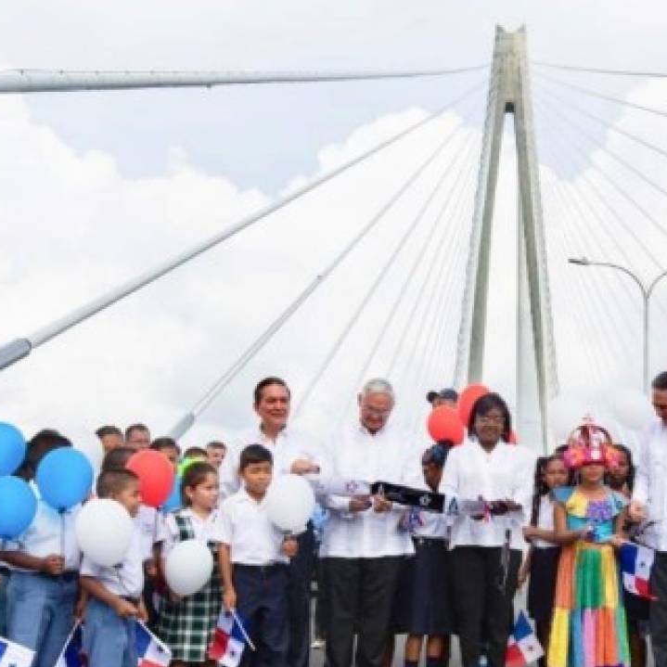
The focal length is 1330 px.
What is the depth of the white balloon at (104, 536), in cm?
605.5
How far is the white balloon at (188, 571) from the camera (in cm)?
655.9
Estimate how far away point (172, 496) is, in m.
7.967
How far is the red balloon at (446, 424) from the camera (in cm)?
847.7
